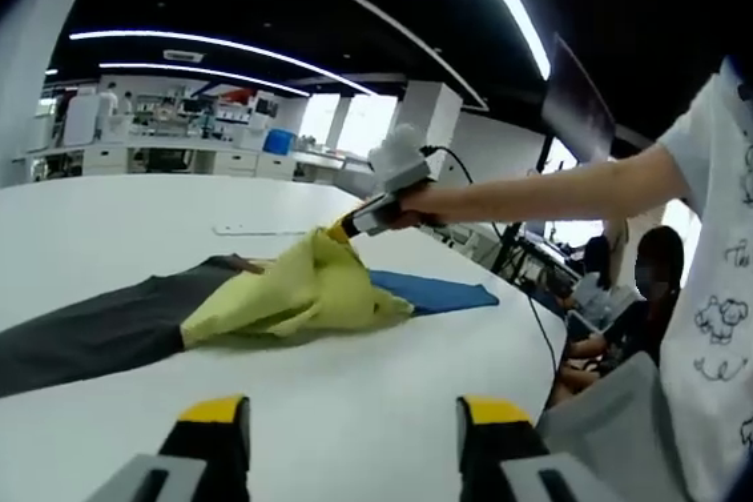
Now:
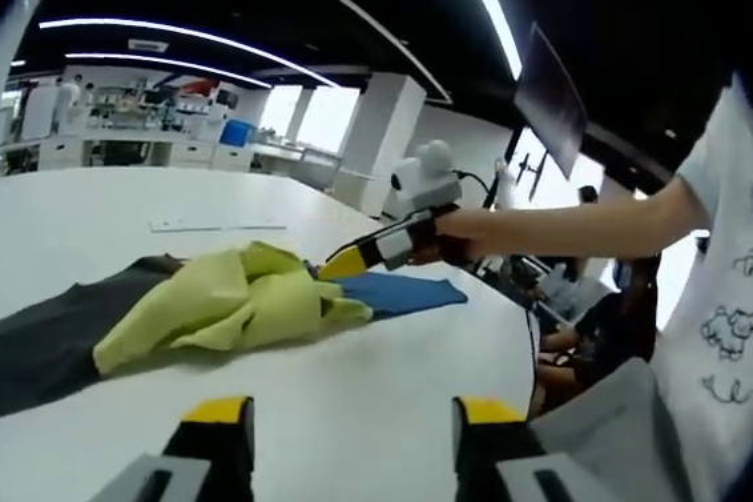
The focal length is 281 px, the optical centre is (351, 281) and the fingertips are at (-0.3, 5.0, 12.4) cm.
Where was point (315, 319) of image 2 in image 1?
[368, 314]
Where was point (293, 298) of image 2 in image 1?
[352, 295]
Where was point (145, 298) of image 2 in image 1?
[221, 289]
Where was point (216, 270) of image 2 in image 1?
[286, 268]
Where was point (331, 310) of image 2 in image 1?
[381, 308]
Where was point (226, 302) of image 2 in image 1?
[296, 295]
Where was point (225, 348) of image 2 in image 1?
[292, 333]
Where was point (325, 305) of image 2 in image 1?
[377, 306]
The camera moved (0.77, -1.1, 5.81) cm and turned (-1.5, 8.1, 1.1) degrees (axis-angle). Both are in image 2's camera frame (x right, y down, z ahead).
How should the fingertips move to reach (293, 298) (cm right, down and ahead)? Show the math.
Match in image 1: (352, 295)
Lens distortion: too large to triangulate
Depth ~ 28.6 cm
Right of the camera = (x - centre x) * depth / focal length = (293 - 351) * 28.6 / 281 = -5.9 cm
Down from the camera = (y - centre y) * depth / focal length = (298 - 281) * 28.6 / 281 = 1.7 cm
Offset = (right, down, depth) - fingertips = (-5.9, 1.7, 28.6) - (-0.3, 5.0, 12.4) = (-5.6, -3.3, 16.2) cm
Between the fingers? no
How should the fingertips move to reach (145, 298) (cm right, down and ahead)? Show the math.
Match in image 1: (221, 289)
Lens distortion: too large to triangulate
Depth ~ 19.6 cm
Right of the camera ~ -17.8 cm
Down from the camera ~ 1.5 cm
Offset = (right, down, depth) - fingertips = (-17.8, 1.5, 19.6) - (-0.3, 5.0, 12.4) = (-17.5, -3.5, 7.2) cm
Between the fingers? no
